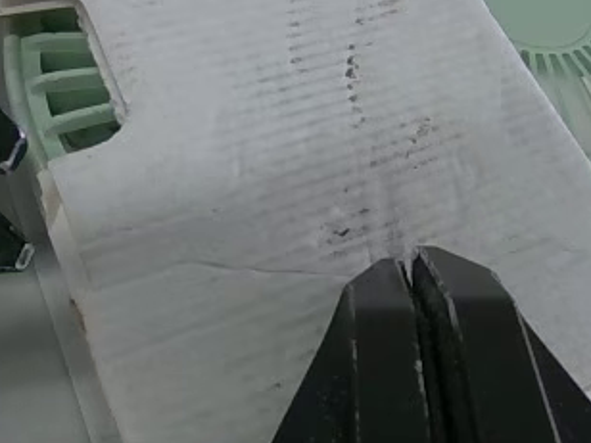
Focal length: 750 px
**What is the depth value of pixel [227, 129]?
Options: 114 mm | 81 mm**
114 mm

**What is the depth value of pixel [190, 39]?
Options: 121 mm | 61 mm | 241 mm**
121 mm

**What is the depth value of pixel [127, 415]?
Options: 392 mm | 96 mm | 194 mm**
96 mm

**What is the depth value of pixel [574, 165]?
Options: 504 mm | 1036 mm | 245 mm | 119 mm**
119 mm

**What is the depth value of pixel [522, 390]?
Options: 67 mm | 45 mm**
67 mm

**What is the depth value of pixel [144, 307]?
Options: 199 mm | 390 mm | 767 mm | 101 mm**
101 mm

